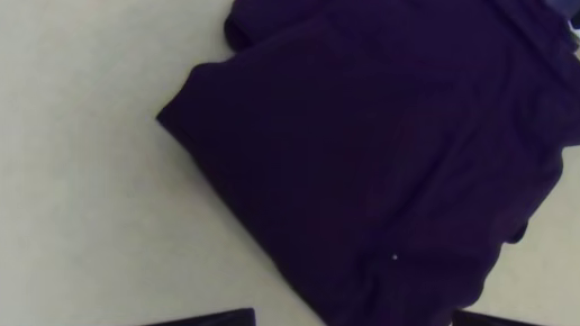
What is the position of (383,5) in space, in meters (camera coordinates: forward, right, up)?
(0.249, 0.061, 0.112)

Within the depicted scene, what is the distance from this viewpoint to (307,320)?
20.3cm

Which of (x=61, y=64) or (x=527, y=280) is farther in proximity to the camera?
(x=527, y=280)

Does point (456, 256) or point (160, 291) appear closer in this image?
point (160, 291)

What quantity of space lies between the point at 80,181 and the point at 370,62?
18.2cm

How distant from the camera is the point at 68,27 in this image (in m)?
0.20

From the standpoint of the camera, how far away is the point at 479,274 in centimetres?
22.1

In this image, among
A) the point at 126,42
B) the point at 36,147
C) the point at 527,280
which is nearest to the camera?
the point at 36,147

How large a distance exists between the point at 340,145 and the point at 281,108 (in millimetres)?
39

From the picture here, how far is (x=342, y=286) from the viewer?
206 millimetres

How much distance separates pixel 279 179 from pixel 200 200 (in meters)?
0.04

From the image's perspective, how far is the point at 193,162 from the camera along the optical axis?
0.21 meters

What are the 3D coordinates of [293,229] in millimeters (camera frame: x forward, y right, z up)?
(205, 2, -35)

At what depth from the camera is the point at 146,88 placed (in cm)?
20.6

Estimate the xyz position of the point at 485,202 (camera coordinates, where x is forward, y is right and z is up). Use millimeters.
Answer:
(236, 130, -24)

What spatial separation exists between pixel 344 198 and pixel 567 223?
250mm

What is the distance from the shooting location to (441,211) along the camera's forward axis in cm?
22.4

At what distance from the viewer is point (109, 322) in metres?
0.17

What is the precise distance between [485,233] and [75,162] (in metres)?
0.25

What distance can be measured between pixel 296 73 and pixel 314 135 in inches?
1.48

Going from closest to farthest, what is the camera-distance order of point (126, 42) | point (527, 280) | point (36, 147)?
1. point (36, 147)
2. point (126, 42)
3. point (527, 280)

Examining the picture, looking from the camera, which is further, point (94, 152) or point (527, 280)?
point (527, 280)

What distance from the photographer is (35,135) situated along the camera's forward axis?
0.18 meters
